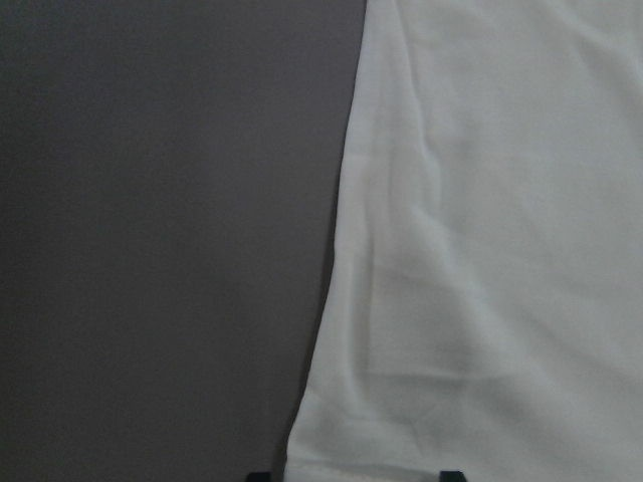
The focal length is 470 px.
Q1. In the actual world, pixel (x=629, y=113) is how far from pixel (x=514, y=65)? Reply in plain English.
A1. roughly 42mm

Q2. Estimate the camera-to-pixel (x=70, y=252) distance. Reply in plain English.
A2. I'd estimate 162mm.

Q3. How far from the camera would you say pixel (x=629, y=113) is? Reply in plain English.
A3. Roughly 158mm from the viewpoint.

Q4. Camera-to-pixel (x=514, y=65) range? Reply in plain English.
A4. Roughly 160mm.

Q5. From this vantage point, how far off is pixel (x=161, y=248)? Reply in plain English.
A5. Maybe 161mm.

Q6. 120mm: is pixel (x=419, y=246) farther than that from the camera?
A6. yes

